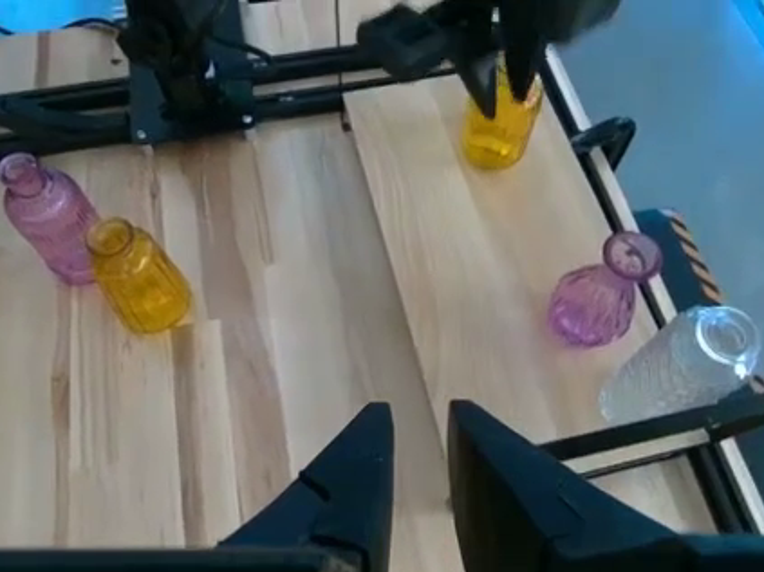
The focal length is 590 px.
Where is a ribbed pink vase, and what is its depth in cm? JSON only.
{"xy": [51, 210], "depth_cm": 46.2}
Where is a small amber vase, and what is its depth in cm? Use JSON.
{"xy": [143, 282], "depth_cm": 46.1}
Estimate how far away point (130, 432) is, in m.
0.482
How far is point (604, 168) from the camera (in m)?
0.581
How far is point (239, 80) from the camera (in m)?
0.609
